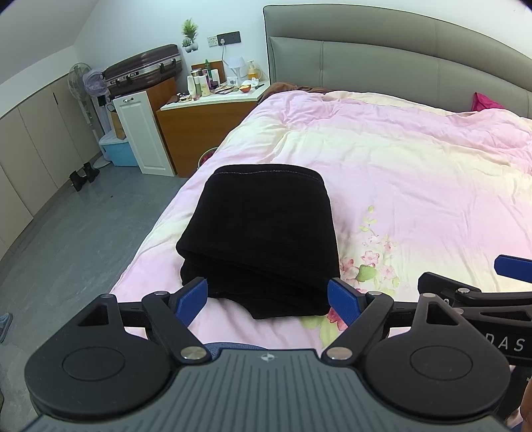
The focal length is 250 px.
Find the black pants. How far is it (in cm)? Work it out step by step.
Pixel: (262, 233)
Endpoints: (175, 246), (335, 236)
Apparent size = √((335 − 175)² + (246 − 236)²) = 160 px
Physical size ≈ 23.4 cm
Depth = focal length × physical size ÷ apparent size = 250 × 23.4 ÷ 160 = 36.6 cm
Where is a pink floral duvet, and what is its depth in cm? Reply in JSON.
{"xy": [416, 186], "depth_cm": 49.2}
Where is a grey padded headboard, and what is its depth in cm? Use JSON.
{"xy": [382, 56], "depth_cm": 93.2}
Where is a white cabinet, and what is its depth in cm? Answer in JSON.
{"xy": [142, 133], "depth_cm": 168.0}
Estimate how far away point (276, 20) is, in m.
1.05
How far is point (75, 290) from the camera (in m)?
1.17
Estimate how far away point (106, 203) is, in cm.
176.9
